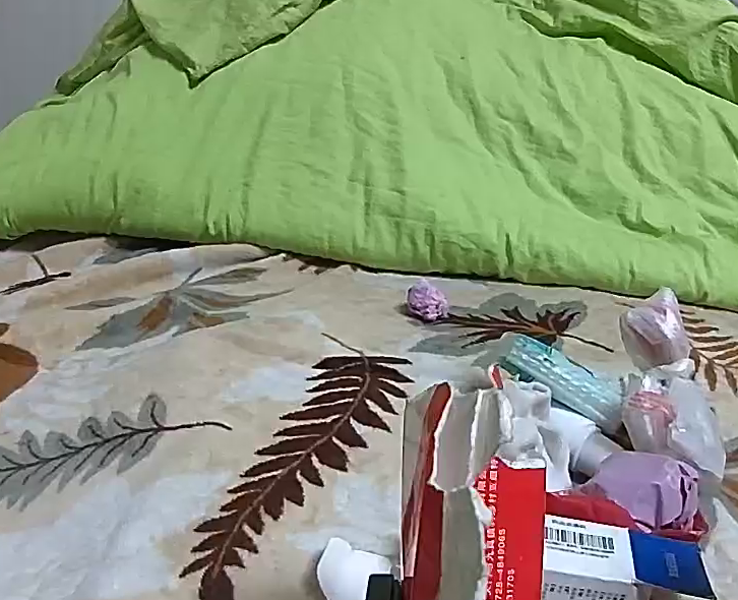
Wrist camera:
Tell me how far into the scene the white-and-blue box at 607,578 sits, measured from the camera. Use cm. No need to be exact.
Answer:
19
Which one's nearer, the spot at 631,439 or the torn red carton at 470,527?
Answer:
torn red carton at 470,527
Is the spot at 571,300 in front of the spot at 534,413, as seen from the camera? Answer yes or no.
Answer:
No
